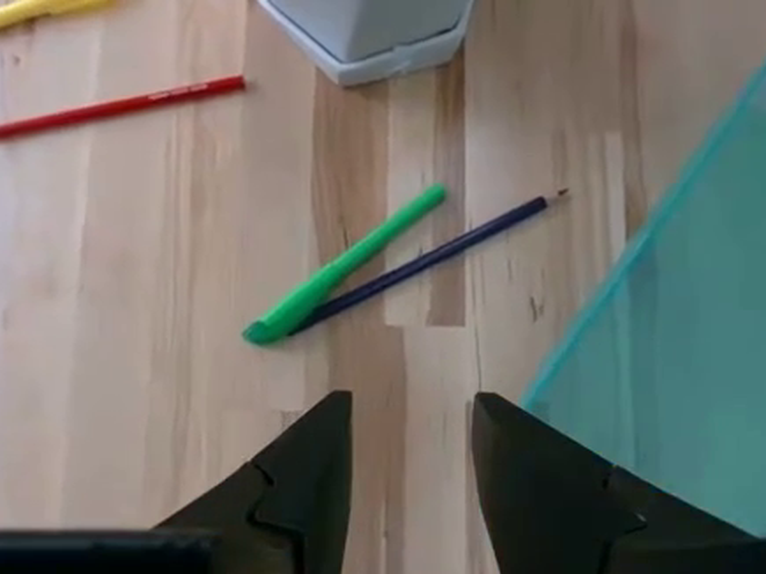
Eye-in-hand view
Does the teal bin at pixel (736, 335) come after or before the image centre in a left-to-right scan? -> after
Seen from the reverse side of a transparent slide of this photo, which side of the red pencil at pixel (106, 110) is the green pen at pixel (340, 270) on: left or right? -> left
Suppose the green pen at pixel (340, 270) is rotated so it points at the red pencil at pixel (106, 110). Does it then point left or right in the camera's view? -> left
